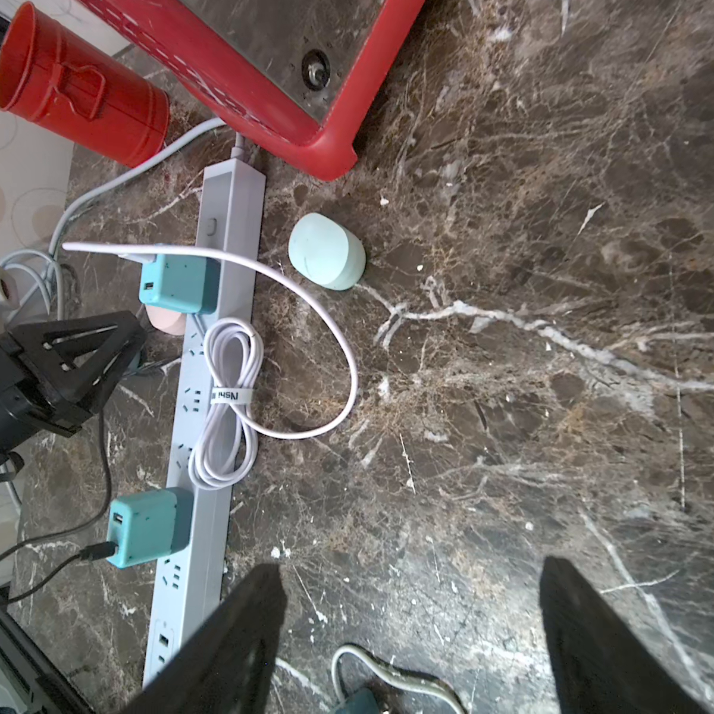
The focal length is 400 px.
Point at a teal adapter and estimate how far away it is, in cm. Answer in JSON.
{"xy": [148, 526], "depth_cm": 27.7}
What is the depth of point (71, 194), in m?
0.565
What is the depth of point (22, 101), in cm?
36.1
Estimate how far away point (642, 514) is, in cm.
18.5
